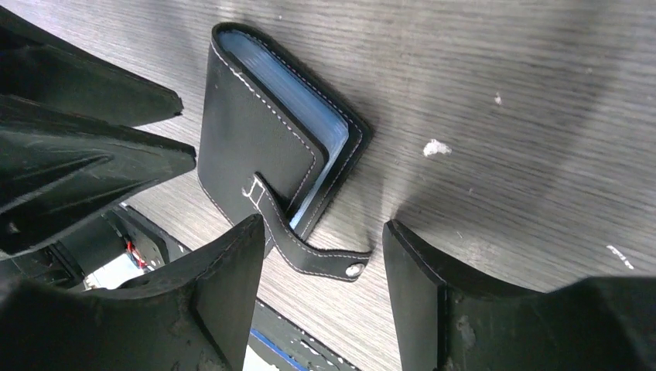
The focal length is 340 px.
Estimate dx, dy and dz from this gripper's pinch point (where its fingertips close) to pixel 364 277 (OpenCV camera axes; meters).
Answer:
(0.022, 0.033, 0.034)

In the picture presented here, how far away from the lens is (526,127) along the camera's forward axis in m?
0.100

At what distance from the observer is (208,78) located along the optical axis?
14.4 centimetres

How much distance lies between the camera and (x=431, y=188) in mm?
130

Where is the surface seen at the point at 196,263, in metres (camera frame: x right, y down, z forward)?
(-0.036, 0.021, 0.090)

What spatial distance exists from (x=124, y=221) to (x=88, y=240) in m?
0.043

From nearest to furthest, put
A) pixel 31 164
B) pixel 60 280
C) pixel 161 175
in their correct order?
pixel 31 164 → pixel 161 175 → pixel 60 280

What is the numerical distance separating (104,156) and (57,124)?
0.81 inches

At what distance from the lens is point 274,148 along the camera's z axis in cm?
13.6

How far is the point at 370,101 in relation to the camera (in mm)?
127

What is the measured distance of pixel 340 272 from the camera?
162 mm

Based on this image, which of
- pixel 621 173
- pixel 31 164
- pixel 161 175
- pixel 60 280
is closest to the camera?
pixel 621 173

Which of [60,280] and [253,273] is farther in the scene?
[60,280]

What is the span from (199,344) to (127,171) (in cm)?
10.2

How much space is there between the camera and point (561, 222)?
0.352 feet

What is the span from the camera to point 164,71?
7.93 inches

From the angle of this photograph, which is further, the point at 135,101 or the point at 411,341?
the point at 135,101

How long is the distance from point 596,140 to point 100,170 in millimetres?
175

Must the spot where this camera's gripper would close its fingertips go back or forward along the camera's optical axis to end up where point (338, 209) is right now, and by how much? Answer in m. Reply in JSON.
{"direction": "forward", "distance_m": 0.019}

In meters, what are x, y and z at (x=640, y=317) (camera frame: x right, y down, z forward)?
(0.030, 0.013, 0.032)

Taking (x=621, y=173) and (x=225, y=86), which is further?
(x=225, y=86)

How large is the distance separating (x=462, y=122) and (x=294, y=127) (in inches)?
2.30

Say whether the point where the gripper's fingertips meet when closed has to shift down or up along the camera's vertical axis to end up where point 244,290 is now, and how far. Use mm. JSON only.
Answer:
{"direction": "down", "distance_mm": 19}

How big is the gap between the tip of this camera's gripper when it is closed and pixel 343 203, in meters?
0.020

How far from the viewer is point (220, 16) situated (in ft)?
0.496

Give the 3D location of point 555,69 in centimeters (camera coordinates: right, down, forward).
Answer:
(6.0, -3.1, 8.9)

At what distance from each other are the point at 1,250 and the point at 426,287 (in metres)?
0.155
